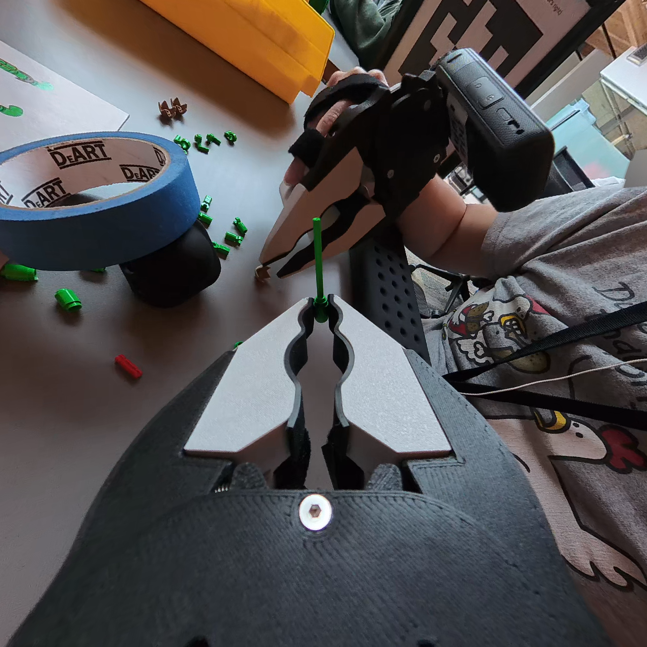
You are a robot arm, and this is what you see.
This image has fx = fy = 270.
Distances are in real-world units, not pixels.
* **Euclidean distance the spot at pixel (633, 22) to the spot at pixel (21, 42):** 811.0 centimeters
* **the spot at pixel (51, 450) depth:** 11.9 centimeters
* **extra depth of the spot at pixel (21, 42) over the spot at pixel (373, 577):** 15.3 centimeters
